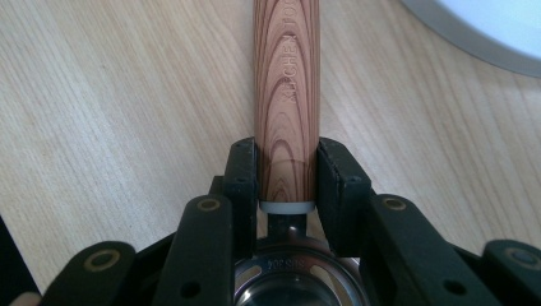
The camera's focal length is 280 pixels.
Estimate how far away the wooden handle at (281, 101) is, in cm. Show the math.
Physical span ≈ 2.0 cm
Endpoints: (257, 101), (318, 101)
Span in the image = 318 - 257 = 61 px
Depth = focal length * physical span / span in the image = 280 * 2.0 / 61 = 9.2 cm
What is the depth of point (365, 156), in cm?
11.4
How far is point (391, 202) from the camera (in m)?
0.071
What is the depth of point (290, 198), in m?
0.089
